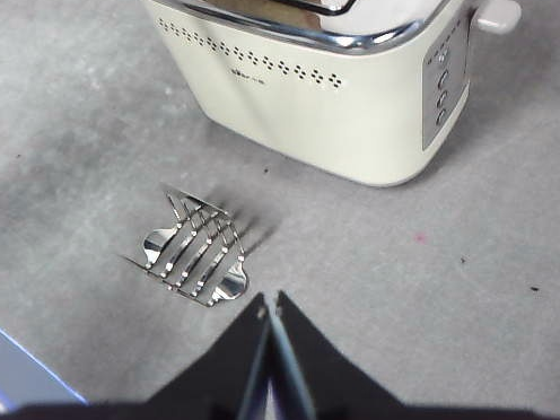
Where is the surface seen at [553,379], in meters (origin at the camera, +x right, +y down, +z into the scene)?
(0.187, 0.116, 0.354)

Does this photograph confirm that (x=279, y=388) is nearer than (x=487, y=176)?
Yes

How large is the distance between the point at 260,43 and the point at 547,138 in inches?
10.52

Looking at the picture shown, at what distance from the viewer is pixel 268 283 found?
0.437 meters

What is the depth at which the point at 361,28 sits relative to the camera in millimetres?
304

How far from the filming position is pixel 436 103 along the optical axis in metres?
0.383

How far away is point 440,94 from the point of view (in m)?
0.380

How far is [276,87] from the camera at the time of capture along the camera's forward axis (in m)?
0.379

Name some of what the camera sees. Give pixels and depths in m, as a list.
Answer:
- rack (198,250): 0.469 m

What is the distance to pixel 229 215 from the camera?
486 mm

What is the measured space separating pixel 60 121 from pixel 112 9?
0.188 meters

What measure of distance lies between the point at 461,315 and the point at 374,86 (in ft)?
0.610

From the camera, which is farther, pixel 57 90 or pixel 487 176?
pixel 57 90

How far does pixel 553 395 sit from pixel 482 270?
0.321ft

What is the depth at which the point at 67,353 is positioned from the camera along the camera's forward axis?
1.468 feet

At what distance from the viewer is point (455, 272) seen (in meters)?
0.405

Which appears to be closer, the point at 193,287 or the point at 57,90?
the point at 193,287

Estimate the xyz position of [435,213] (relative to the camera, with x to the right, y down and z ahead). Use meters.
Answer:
(0.131, 0.003, 0.433)
